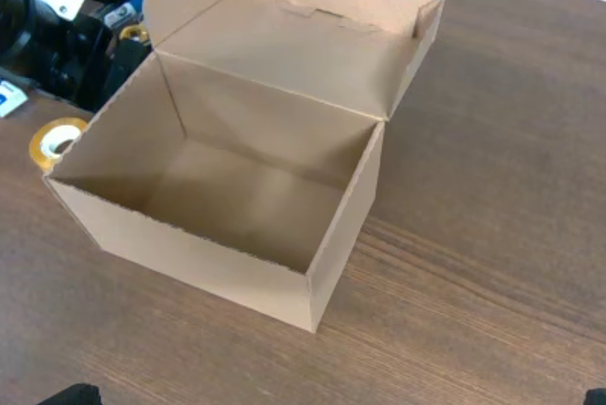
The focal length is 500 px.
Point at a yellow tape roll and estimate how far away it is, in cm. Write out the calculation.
Position in the image: (54, 138)
Endpoints: (33, 160), (75, 118)
Span in pixels = sqrt((75 - 33)^2 + (160 - 118)^2) = 59 px
Real span ≈ 5.3 cm
Depth = focal length * real span / span in pixels = 500 * 5.3 / 59 = 44.9 cm
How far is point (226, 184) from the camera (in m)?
0.444
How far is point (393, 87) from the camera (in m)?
0.378
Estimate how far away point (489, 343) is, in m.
0.375
